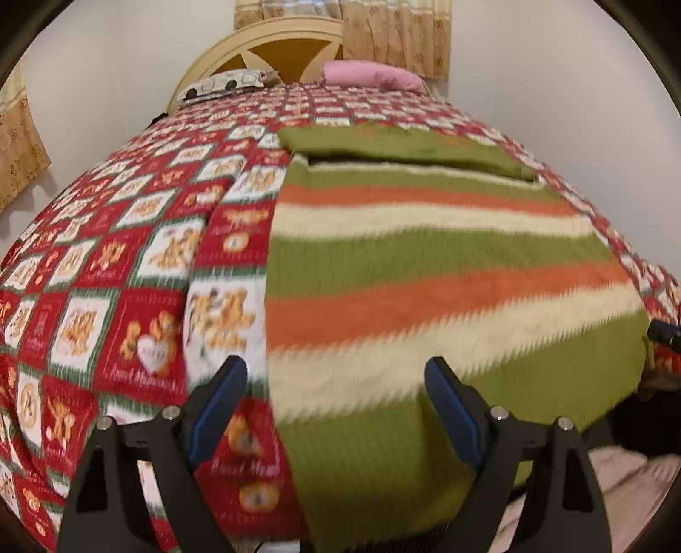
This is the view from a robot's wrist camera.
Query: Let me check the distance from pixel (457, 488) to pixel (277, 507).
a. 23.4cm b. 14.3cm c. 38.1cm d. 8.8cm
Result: d
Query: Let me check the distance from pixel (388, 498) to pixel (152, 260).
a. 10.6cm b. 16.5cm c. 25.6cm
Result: c
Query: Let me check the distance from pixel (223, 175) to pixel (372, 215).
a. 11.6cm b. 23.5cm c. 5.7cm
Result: b
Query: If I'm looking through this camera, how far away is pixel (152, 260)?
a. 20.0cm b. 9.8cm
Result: a
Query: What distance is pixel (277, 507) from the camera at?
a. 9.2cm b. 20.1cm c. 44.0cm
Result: a
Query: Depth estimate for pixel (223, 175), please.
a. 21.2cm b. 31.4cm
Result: b
